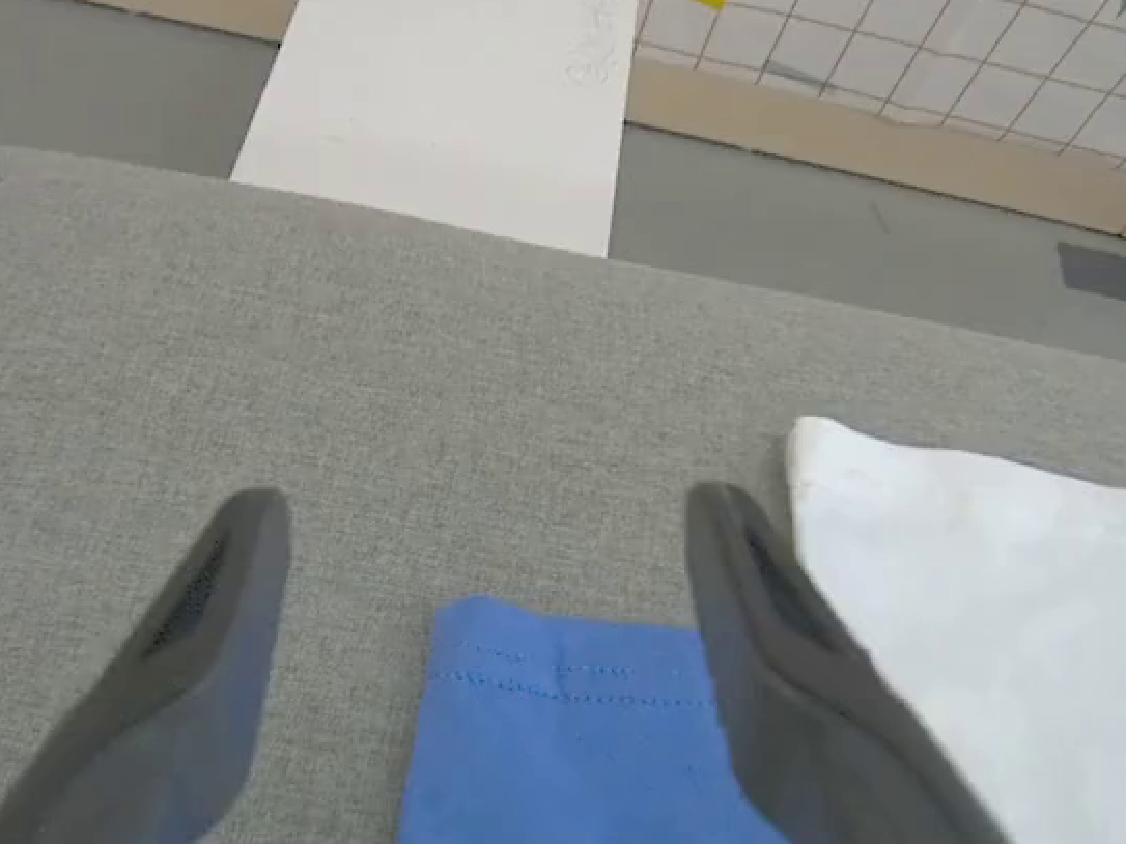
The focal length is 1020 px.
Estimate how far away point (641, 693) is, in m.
0.234
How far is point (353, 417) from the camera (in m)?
0.275
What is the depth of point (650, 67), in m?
0.798
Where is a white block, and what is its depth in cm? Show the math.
Position in the image: (453, 67)
Endpoints: (284, 36), (625, 107)
Size in the image = sqrt((625 - 284)**2 + (107 - 36)**2) = 348 px
Real size ~ 22.3 cm
Distance = focal length * real size / size in the image = 1020 * 22.3 / 348 = 65.4 cm
